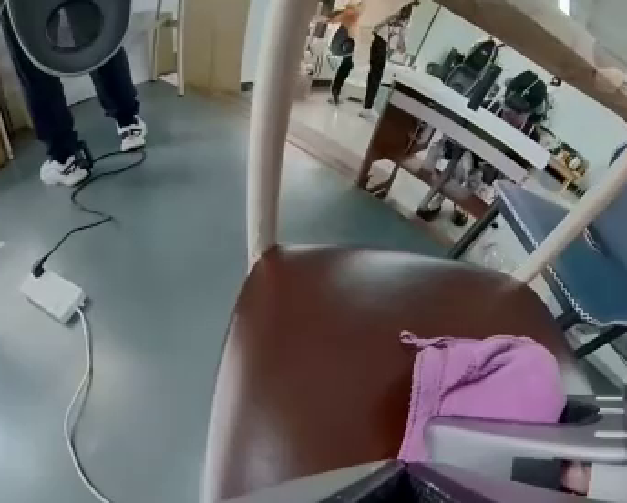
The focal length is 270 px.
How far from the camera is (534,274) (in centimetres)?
28.7

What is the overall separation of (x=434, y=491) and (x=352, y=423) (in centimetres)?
10.1

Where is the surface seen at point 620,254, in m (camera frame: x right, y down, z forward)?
(0.739, -0.055, 0.428)

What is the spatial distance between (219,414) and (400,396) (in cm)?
12.3

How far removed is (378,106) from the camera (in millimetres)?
3029

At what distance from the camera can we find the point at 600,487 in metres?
0.04

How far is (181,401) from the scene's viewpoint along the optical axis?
49.9 centimetres

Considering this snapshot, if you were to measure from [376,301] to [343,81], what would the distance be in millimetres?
3247

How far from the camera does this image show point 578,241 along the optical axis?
16.73 inches

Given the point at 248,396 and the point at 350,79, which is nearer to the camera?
the point at 248,396

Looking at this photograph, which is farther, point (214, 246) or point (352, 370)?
point (214, 246)

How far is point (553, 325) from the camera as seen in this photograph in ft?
0.81

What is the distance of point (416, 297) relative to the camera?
0.24 m

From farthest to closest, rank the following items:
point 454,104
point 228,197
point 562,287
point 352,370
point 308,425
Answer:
point 228,197 > point 454,104 > point 562,287 > point 352,370 > point 308,425

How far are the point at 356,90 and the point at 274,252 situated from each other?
3549mm

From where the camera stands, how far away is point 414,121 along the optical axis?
1195 millimetres

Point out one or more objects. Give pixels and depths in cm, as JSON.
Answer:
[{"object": "cloth", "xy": [478, 379], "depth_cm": 11.3}]

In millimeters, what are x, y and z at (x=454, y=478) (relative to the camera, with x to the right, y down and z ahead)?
(45, 77, 64)
